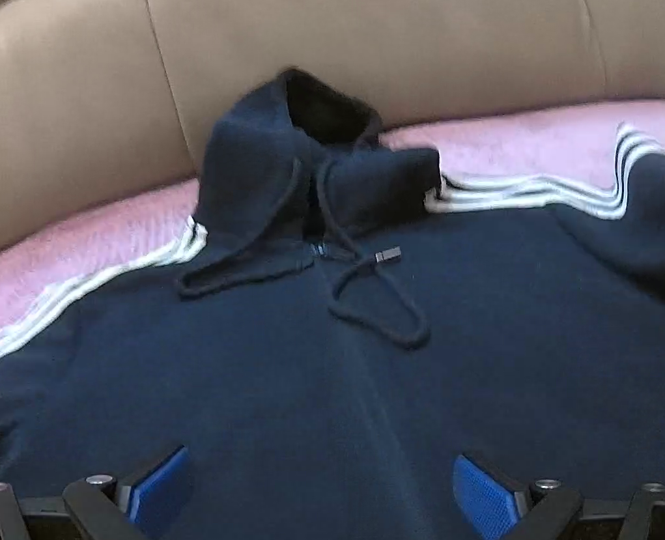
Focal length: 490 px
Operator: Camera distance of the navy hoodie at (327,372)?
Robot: 25.2 centimeters
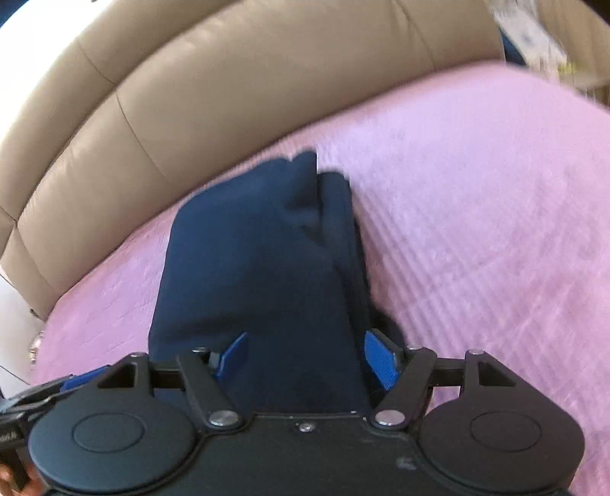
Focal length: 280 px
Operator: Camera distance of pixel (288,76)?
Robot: 53.6 centimeters
